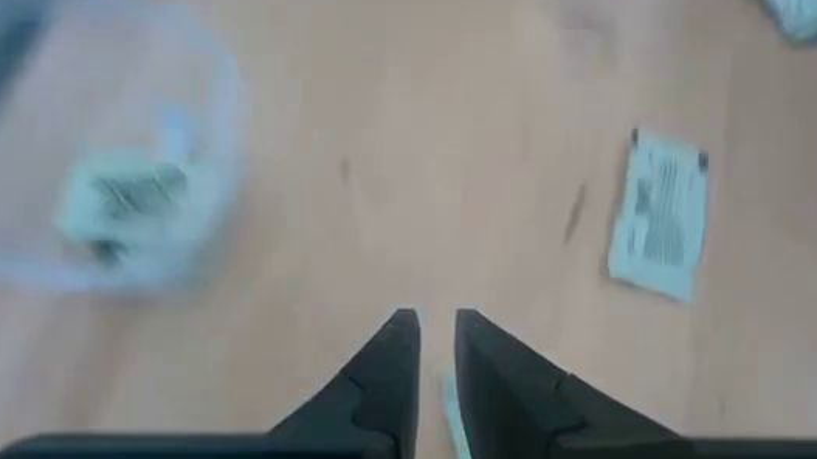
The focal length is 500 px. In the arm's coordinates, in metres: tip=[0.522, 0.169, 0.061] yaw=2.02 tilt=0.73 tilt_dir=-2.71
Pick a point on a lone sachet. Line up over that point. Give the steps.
Lone sachet: pixel (659, 213)
Going straight down, the gripper lands at: (410, 381)
Gap right in the image: about 0.097 m
Gap up in the image: about 0.062 m
Image right, in the arm's axes = (cos(yaw), sin(yaw)) = (cos(2.02), sin(2.02)) = (-0.434, 0.901)
Image up, in the arm's axes = (-sin(yaw), cos(yaw)) = (-0.901, -0.434)
Move = gap right * image right + gap up * image up = 0.097 * (-0.434, 0.901) + 0.062 * (-0.901, -0.434) = (-0.098, 0.060) m
Target = tip + move = (0.522, 0.169) + (-0.098, 0.060) = (0.424, 0.229) m
Distance to move = sqrt((-0.098)^2 + 0.060^2) = 0.115 m
Lined up before moving (within 0.02 m)? 0.115 >= 0.02, so no
